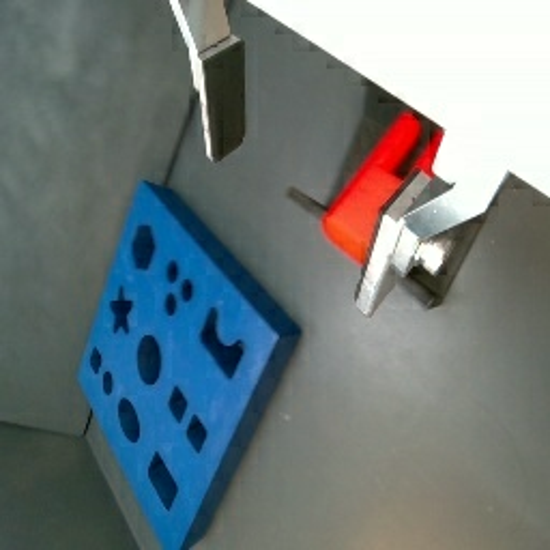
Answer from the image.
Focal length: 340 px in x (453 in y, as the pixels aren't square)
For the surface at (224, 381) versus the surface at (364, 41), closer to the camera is the surface at (364, 41).
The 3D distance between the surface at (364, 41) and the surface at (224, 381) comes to 27.8 cm.
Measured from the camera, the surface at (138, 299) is 39.0 cm away.
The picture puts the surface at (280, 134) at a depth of 35.4 cm.
